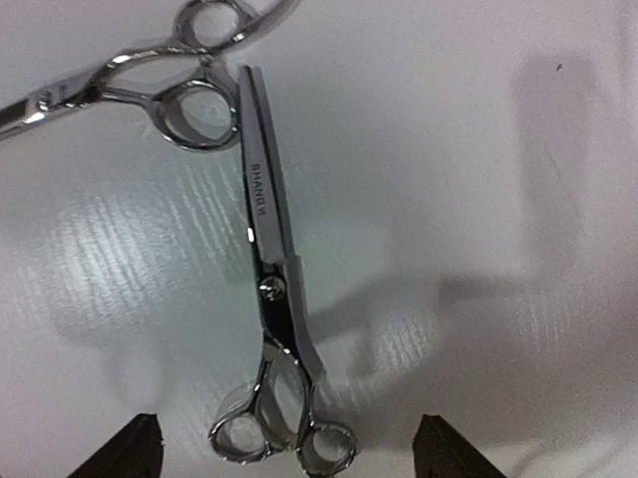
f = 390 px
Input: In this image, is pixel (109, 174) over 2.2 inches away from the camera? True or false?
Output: true
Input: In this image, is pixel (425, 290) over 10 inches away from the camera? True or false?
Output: false
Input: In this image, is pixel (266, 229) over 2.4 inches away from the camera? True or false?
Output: true
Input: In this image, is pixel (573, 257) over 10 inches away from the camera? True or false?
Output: false
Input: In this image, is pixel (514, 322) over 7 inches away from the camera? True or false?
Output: false
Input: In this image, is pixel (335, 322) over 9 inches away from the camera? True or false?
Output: false
